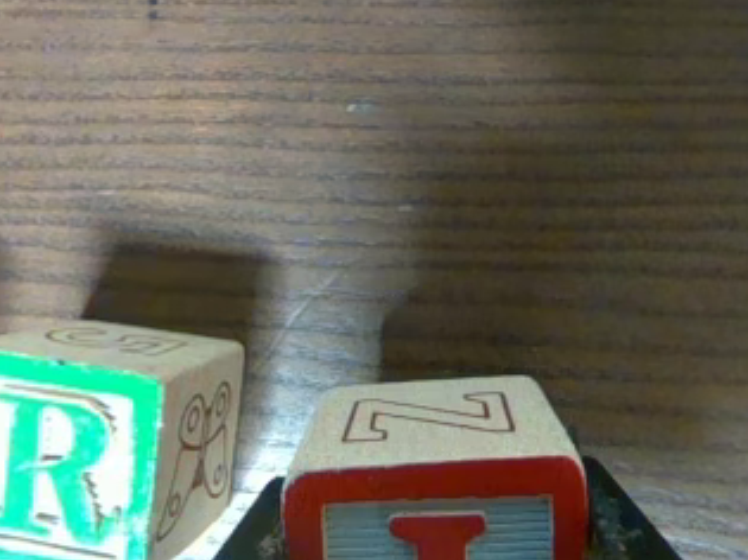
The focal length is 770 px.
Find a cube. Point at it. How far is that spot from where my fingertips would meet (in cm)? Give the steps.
Where the fingertips would meet: pixel (413, 539), depth ≈ 9.5 cm
Cube: pixel (435, 482), depth ≈ 7.6 cm
Forward = object depth − fingertip depth = 7.6 − 9.5 = -1.9 cm
Right of the fingertips ≈ 0.2 cm
Down from the fingertips ≈ -1.3 cm
Straight-line distance = √(forward² + right² + down²) = √((-1.9)² + 0.2² + (-1.3)²) = 2.3 cm
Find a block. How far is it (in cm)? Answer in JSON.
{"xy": [93, 404], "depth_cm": 9.8}
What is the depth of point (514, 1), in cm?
12.0
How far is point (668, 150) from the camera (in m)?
0.117
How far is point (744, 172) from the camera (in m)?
0.116
